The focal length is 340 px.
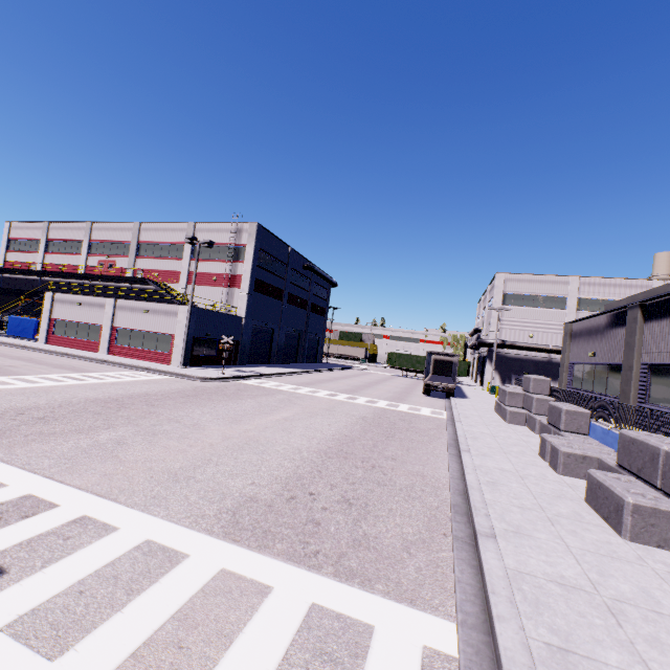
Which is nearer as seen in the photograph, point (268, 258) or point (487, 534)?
point (487, 534)

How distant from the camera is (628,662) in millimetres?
3752

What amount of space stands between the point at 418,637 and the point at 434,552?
1982 millimetres

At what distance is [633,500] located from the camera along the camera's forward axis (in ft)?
21.9

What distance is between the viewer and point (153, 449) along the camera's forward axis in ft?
29.7

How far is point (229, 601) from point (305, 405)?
45.5 feet

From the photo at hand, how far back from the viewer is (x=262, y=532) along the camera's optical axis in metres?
5.83

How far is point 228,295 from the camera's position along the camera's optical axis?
35.5 metres

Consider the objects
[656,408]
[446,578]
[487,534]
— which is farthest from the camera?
[656,408]

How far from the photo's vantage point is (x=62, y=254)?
43.8m

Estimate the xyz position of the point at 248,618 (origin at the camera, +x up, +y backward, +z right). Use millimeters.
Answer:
(-3401, -4023, -1037)

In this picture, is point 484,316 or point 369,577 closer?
point 369,577

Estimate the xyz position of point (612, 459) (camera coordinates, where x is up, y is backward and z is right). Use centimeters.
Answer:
(-364, -984, 816)

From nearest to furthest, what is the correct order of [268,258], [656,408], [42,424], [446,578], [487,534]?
[446,578], [487,534], [42,424], [656,408], [268,258]

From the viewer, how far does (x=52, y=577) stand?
14.0 ft

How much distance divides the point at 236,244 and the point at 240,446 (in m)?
29.7

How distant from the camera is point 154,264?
38.9m

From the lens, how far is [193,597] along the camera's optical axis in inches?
167

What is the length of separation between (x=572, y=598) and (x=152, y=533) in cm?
635

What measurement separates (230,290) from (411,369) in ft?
94.0

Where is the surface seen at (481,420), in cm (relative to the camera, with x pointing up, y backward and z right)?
(-481, -1888, 823)

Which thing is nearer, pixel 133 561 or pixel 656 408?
pixel 133 561

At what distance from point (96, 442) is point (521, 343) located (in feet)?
138
